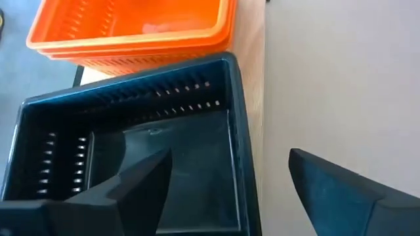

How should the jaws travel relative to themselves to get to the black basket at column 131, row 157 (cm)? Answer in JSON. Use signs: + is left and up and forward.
{"left_cm": 8.1, "up_cm": -3.9, "forward_cm": 6.6}

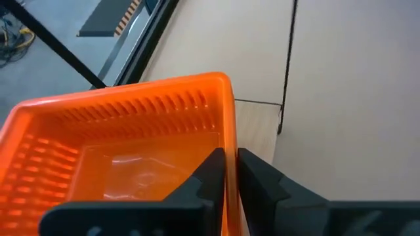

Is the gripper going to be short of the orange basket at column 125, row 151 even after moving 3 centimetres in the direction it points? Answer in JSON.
{"result": true}

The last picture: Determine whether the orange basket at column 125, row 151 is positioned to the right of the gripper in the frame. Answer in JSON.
{"result": false}

